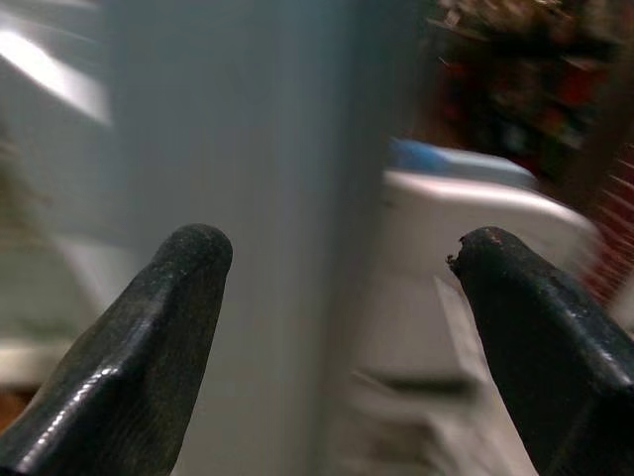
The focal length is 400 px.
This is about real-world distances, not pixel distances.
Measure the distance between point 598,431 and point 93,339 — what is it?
7.6cm

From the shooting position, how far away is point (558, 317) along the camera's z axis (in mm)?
64

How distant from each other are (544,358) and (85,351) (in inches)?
2.89

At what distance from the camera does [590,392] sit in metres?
0.057

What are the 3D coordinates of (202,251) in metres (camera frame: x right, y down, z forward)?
(-0.023, 0.004, 0.081)

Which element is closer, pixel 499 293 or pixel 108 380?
pixel 108 380

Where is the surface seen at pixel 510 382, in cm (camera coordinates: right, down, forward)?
(3.9, 3.0, 7.9)

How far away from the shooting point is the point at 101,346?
58 millimetres

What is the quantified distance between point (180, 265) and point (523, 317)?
6.4 centimetres

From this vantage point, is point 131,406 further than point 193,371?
No

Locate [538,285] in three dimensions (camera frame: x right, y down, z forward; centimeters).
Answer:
(4.0, 0.9, 7.0)

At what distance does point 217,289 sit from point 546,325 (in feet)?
0.210

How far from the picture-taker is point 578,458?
0.203 ft

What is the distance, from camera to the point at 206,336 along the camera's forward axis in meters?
0.085

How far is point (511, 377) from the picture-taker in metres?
0.078

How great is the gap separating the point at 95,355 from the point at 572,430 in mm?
74

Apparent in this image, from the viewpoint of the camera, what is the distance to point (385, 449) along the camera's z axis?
82.4cm

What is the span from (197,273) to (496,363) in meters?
0.065

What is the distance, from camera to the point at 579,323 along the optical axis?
62 millimetres

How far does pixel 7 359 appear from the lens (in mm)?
862
